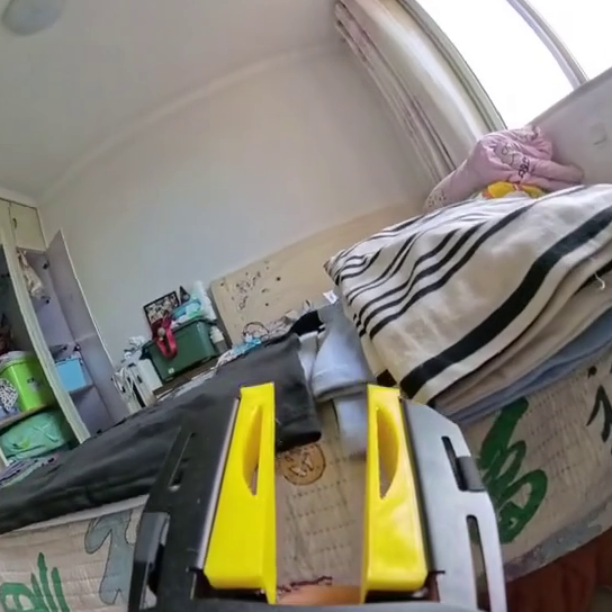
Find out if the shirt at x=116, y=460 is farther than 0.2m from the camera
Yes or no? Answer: Yes
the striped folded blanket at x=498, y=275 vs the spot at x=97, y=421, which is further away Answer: The spot at x=97, y=421
